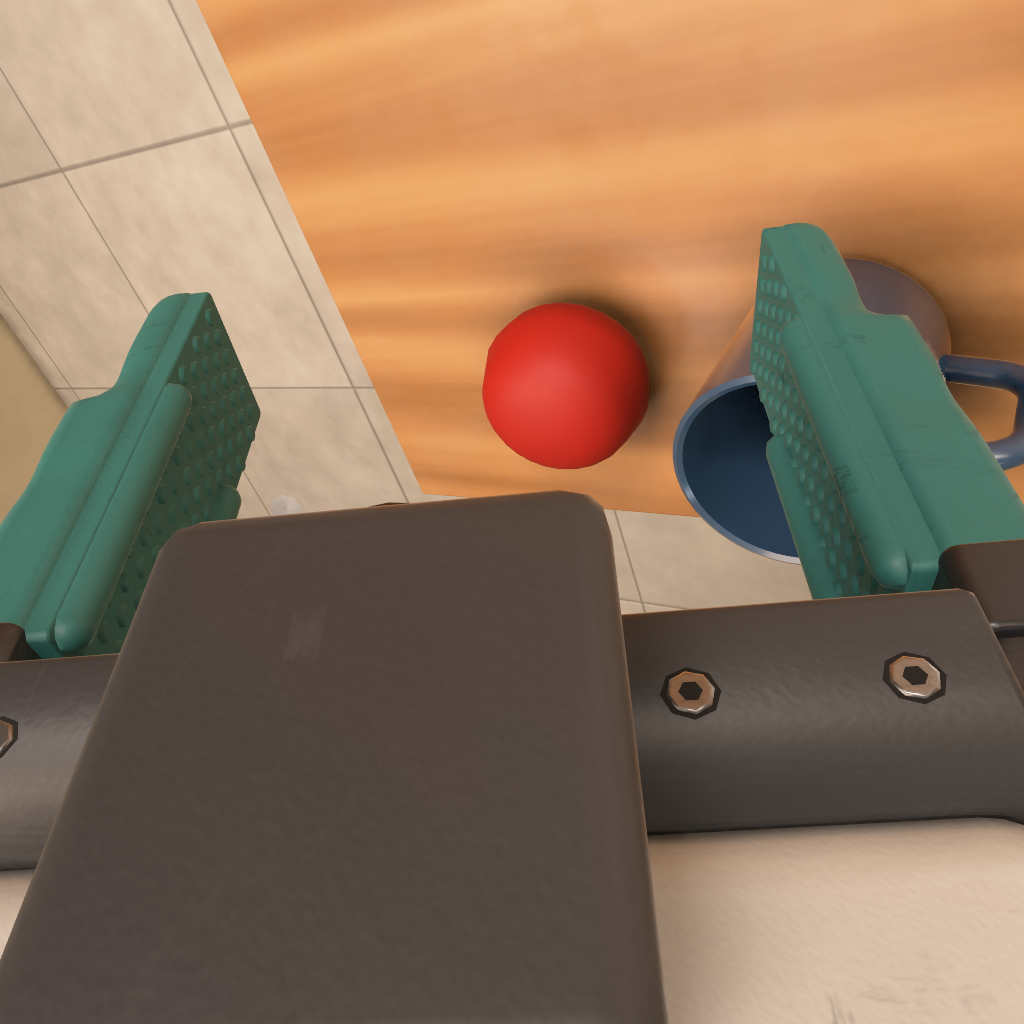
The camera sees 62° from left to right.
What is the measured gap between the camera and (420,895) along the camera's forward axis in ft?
0.13

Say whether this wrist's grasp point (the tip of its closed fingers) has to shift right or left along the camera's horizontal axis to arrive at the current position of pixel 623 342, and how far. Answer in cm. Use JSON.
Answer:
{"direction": "right", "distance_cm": 5.7}

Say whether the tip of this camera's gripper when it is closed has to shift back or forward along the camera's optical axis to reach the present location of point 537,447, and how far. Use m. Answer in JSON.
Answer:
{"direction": "forward", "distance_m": 0.258}

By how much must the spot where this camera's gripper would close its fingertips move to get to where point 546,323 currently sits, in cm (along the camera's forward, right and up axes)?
(24.0, 2.0, 5.4)

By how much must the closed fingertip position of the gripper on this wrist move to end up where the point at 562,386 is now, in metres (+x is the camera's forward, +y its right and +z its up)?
(0.232, 0.027, 0.024)

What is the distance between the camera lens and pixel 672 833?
0.210 ft

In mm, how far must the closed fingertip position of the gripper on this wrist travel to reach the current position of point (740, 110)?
234

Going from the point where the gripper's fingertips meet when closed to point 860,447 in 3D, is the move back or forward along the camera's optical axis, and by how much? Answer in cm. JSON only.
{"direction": "back", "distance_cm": 5.3}

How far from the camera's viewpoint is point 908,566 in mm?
89

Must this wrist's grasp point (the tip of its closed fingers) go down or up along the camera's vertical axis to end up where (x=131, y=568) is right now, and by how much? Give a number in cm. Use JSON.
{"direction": "down", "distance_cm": 4.1}

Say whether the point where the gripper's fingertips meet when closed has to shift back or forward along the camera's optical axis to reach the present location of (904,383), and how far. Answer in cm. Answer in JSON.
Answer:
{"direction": "back", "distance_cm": 4.7}

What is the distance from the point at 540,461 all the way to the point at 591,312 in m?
0.08

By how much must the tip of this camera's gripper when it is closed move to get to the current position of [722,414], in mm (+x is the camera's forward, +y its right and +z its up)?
(211, 95, 9)

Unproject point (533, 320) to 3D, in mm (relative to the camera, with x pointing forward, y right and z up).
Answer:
(399, 10, 90)

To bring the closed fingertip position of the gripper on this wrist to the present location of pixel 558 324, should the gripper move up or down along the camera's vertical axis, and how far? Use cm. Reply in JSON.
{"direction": "up", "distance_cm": 5.4}

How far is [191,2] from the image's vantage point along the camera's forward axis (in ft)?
4.94

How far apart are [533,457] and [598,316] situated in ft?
0.25

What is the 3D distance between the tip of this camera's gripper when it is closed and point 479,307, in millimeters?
313

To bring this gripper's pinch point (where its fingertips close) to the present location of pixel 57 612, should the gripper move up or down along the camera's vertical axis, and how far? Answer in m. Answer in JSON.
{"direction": "down", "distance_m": 0.045}

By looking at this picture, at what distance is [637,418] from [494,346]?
0.08 m
